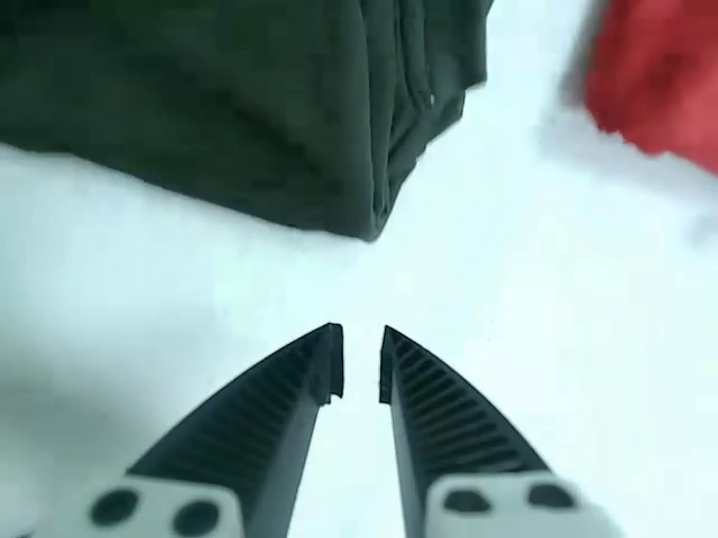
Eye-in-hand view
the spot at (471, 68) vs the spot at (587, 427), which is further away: The spot at (587, 427).
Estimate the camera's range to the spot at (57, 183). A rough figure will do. 178 mm.
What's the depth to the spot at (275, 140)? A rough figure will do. 177 mm.
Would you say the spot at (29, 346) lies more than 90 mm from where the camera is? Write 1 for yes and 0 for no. 1
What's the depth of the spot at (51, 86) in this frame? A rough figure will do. 169 mm.
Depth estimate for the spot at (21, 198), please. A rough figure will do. 178 mm.
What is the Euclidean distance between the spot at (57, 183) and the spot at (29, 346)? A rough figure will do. 64 mm.
